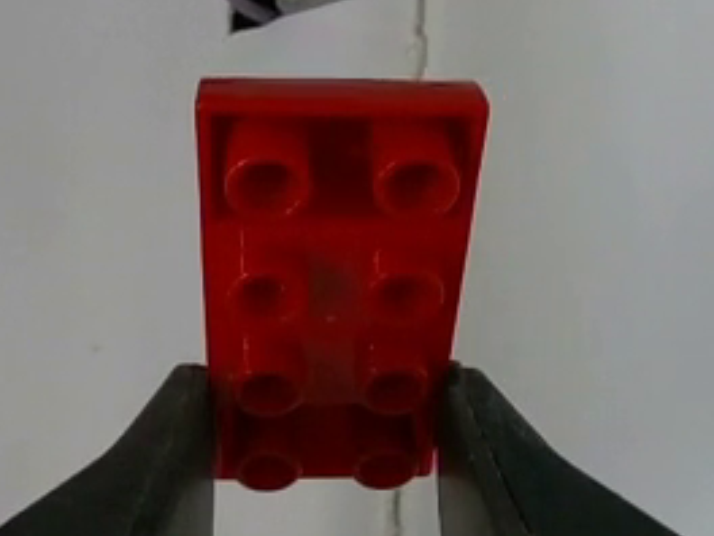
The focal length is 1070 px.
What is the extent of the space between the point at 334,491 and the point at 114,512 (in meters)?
0.37

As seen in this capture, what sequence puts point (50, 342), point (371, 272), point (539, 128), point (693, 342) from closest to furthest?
point (371, 272) < point (693, 342) < point (539, 128) < point (50, 342)

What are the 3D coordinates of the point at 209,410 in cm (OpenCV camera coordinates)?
(-1.9, 1.8, 13.5)

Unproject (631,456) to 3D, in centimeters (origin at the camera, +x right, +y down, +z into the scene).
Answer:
(9.2, 6.3, 35.9)

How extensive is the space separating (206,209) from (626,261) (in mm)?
272

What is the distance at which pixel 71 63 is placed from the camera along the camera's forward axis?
0.66 m

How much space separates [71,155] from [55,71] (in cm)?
6.6

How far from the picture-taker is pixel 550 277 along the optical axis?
15.35 inches

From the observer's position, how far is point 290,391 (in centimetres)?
13.6

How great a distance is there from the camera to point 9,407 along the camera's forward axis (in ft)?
2.21

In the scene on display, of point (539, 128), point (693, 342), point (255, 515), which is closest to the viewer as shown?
point (693, 342)

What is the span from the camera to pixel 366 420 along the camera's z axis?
0.471ft

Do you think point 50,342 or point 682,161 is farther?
point 50,342

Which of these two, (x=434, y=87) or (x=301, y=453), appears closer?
(x=434, y=87)

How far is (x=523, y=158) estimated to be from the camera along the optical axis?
404 millimetres

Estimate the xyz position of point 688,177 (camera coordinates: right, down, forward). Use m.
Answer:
(0.110, -0.030, 0.353)

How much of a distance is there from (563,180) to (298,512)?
189 mm

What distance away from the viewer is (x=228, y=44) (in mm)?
539

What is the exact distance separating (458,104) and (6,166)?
0.65 metres

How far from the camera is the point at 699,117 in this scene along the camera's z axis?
13.88 inches

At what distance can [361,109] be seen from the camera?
0.11 m

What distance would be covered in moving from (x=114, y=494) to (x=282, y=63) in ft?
1.39

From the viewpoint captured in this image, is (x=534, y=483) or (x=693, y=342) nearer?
(x=534, y=483)
